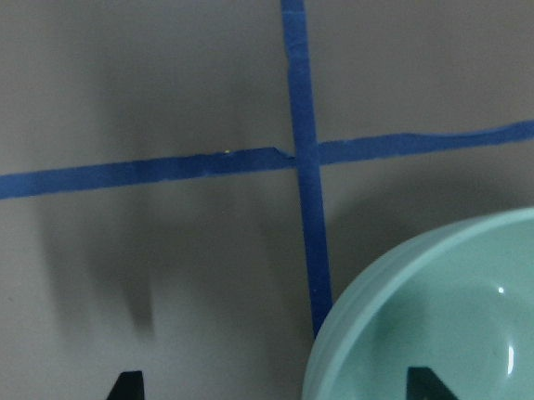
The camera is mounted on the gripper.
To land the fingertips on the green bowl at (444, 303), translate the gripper 74 mm to the right, 21 mm up and 25 mm forward.
